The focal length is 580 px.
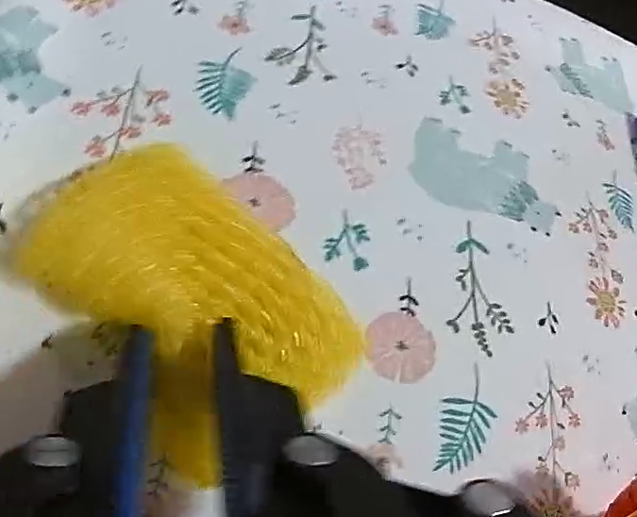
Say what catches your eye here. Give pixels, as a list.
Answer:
- yellow foam net (178, 249)

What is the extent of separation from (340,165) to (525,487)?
0.375 feet

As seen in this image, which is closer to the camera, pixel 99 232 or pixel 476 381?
pixel 99 232

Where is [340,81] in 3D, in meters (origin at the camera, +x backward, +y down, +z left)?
(-0.200, -0.062, -0.009)

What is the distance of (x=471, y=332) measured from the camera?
0.172m

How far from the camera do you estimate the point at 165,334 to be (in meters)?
0.124

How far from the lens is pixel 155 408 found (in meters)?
0.122

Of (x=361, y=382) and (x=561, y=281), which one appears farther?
(x=561, y=281)

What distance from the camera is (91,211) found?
0.133 metres

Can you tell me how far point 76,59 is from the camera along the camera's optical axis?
162 millimetres

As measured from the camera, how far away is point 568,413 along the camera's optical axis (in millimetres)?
172

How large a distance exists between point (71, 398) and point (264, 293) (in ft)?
0.181

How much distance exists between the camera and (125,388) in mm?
95

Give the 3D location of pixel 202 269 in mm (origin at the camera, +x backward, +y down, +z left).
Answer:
(-133, 3, 27)

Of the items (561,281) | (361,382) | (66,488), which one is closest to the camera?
(66,488)

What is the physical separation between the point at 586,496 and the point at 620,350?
57 millimetres

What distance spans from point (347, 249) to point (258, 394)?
0.251ft

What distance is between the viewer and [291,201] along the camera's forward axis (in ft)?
0.555
